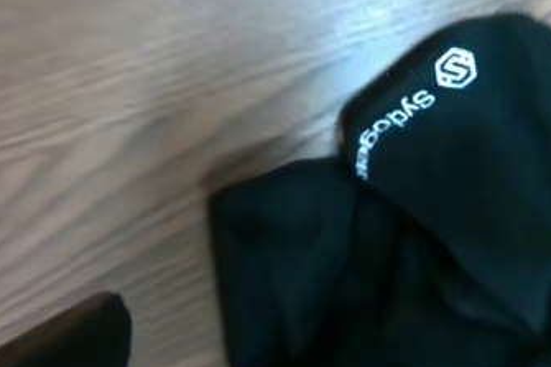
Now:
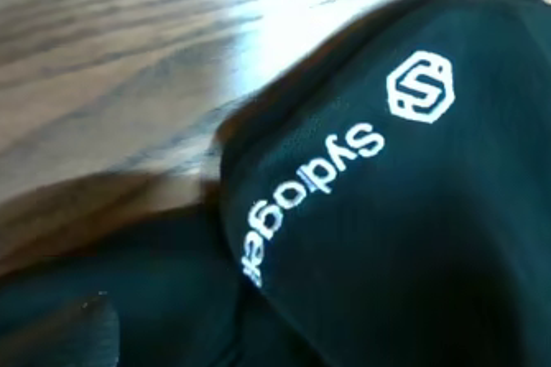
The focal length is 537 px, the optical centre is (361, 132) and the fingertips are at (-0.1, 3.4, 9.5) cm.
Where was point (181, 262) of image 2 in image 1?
[322, 180]
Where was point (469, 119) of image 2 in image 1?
[485, 88]
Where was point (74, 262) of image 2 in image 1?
[263, 185]
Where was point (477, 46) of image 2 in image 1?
[489, 46]
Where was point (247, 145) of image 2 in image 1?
[357, 113]
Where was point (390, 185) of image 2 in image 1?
[440, 123]
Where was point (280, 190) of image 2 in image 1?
[376, 124]
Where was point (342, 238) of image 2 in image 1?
[413, 151]
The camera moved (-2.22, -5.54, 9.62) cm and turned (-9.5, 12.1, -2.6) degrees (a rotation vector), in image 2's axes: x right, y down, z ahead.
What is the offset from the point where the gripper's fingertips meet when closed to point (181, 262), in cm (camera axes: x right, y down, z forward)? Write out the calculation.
Same point in image 1: (322, 180)
Lens distortion: small
Without the rotation = (322, 180) rotated by (9.5, -12.1, 2.6) degrees = (204, 86)
Parallax in y = 86 - 262 = -176 px
Pixels from centre = 86 - 132 = -46 px
Depth = (focal length * move down - pixels from centre * move ahead) / parallax = (537 * (-5.54) - (-46) * 9.62) / (-176) = (-2974.98 - (-442.52)) / (-176) = -2532.46 / (-176) = 14.4 cm
Right of the camera = (x - centre x) * depth / focal length = (181 - 361) * 14.4 / 537 = -4.8 cm
Down from the camera = (y - centre y) * depth / focal length = (262 - 132) * 14.4 / 537 = 3.5 cm
From the fingertips = (right, down, depth) - fingertips = (-4.8, 3.5, 14.4) - (-0.1, 3.4, 9.5) = (-4.7, 0.1, 4.9) cm
Is that point where the fingertips would close? no
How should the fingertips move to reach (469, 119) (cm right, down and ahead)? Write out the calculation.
Same point in image 1: (485, 88)
Lens distortion: small
Without the rotation = (485, 88) rotated by (9.5, -12.1, 2.6) degrees = (375, 2)
Parallax in y = 2 - 119 = -117 px
Pixels from centre = 2 - 132 = -130 px
Depth = (focal length * move down - pixels from centre * move ahead) / parallax = (537 * (-5.54) - (-130) * 9.62) / (-117) = (-2974.98 - (-1250.6)) / (-117) = -1724.38 / (-117) = 14.7 cm
Right of the camera = (x - centre x) * depth / focal length = (469 - 361) * 14.7 / 537 = 3.0 cm
Down from the camera = (y - centre y) * depth / focal length = (119 - 132) * 14.7 / 537 = -0.4 cm
From the fingertips = (right, down, depth) - fingertips = (3.0, -0.4, 14.7) - (-0.1, 3.4, 9.5) = (3.1, -3.8, 5.2) cm
Is that point where the fingertips would close? no
